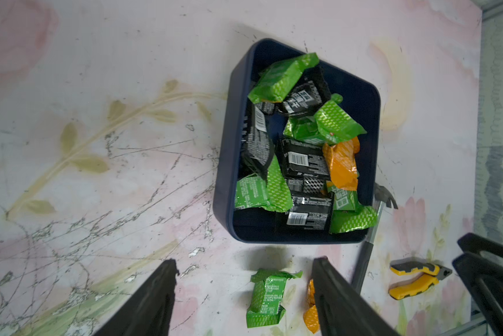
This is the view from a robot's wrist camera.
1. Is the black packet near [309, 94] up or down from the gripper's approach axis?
Up
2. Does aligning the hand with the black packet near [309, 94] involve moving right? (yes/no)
Yes
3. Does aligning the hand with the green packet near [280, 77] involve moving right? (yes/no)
Yes
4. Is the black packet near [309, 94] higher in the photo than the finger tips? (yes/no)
Yes
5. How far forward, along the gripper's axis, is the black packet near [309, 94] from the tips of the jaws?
17.9 centimetres
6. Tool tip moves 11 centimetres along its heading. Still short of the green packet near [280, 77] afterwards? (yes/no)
Yes
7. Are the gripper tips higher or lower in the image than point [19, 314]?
Higher
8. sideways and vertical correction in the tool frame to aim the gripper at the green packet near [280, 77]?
Right: 3.6 centimetres; up: 6.8 centimetres
